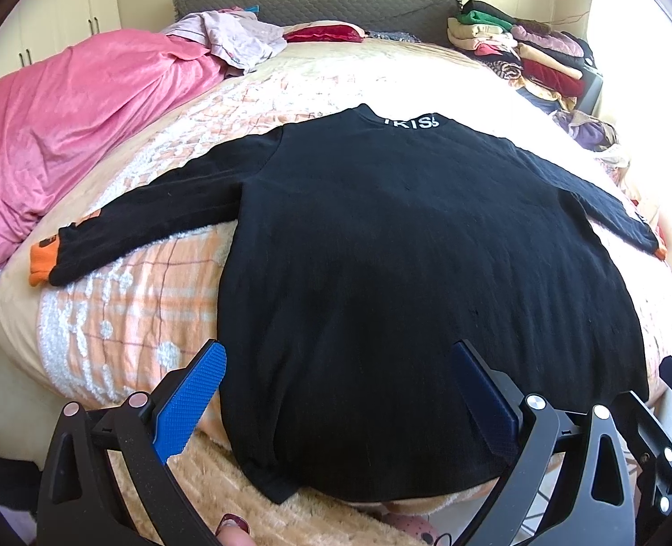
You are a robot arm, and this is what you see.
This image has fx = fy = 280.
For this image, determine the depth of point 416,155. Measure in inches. 11.9 inches
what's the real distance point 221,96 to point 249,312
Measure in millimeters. 573 millimeters
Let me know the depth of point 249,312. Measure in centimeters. 18.5 centimeters
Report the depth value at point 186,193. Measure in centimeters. 25.7 centimeters
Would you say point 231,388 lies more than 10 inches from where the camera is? no
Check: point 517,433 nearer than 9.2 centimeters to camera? yes
